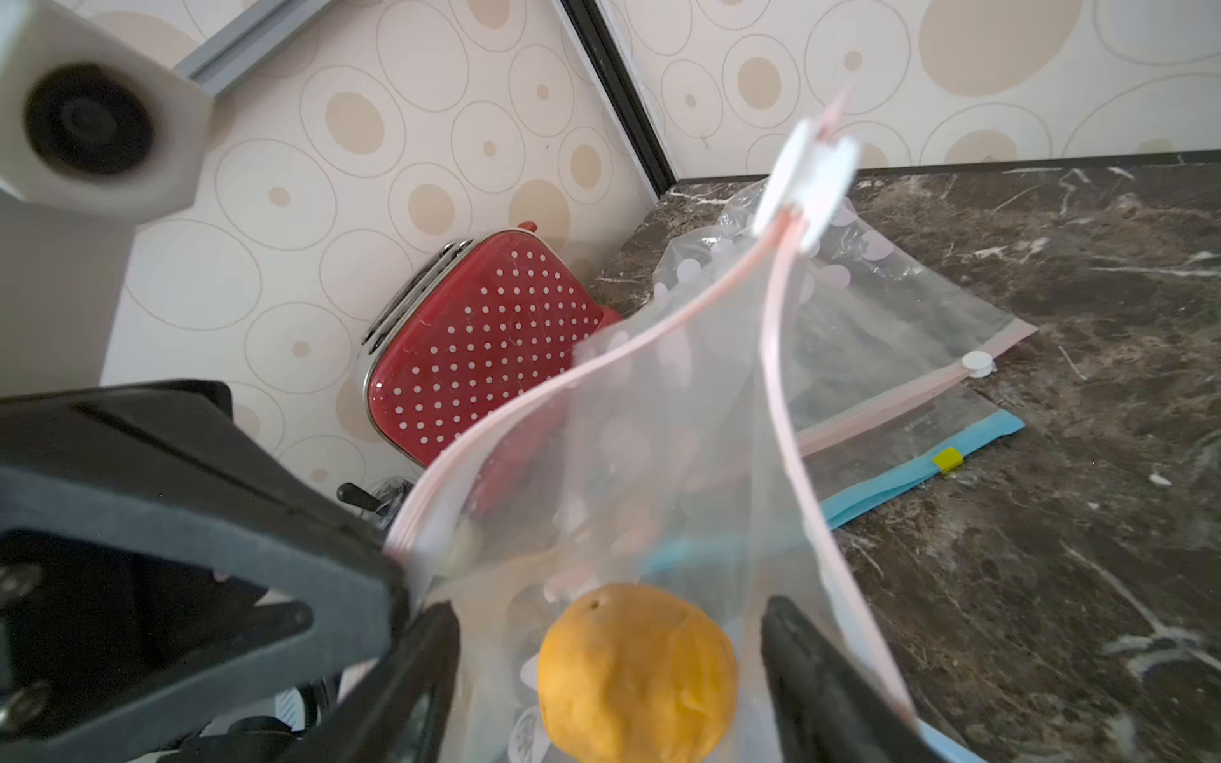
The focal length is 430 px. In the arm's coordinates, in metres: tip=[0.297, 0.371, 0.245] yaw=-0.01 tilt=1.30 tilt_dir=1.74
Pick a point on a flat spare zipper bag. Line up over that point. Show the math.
Flat spare zipper bag: at (892, 455)
Spot straight below the gripper: (834, 753)
Offset right in the picture ≈ 0.091 m
Offset up in the picture ≈ 0.146 m
Picture right, in the arm's axes = (cos(yaw), sin(yaw)) = (cos(-0.01), sin(-0.01)) = (1.000, -0.010)
Picture up, in the arm's axes = (-sin(yaw), cos(yaw)) = (0.010, 1.000)
Move = offset right * picture right + offset up * picture up = 0.091 * (1.000, -0.010) + 0.146 * (0.010, 1.000) = (0.092, 0.145) m
Target = tip + move = (0.297, 0.371) + (0.092, 0.145) = (0.389, 0.516) m
Distance to move = sqrt(0.092^2 + 0.145^2) = 0.172 m
Lined up already (within 0.02 m)? 0.172 >= 0.02, so no
